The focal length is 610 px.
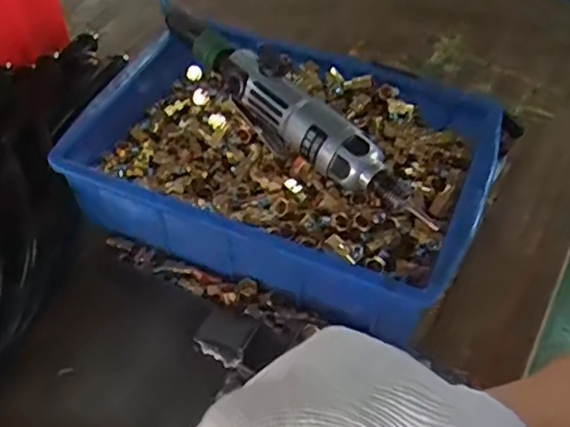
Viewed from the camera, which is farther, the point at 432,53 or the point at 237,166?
the point at 432,53

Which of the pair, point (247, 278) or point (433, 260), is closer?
point (433, 260)

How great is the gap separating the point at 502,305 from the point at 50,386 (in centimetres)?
44.4

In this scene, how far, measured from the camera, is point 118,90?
0.504 meters

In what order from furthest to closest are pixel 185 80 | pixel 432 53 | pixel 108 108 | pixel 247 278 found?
pixel 432 53 → pixel 185 80 → pixel 108 108 → pixel 247 278

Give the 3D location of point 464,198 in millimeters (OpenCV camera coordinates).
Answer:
(120, -10, 407)

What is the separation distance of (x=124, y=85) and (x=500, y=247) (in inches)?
14.28

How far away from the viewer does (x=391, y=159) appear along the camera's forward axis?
0.455 metres

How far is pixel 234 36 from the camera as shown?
495 mm

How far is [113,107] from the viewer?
49.7 centimetres

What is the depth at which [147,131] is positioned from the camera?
1.633 ft

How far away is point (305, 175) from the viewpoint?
45.5 centimetres

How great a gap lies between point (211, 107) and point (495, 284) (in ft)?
1.080

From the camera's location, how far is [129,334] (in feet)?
1.365

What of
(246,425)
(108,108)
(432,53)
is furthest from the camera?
(432,53)

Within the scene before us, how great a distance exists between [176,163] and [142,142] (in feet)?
0.124

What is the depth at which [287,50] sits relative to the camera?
0.525m

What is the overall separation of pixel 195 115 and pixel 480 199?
0.239m

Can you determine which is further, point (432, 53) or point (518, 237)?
point (432, 53)

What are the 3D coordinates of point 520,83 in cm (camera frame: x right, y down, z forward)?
(25.2, -13.9, 64.9)

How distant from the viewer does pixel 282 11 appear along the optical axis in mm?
769

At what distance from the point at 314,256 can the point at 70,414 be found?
185mm

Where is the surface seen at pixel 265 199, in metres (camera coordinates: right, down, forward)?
(-0.014, -0.010, 0.430)
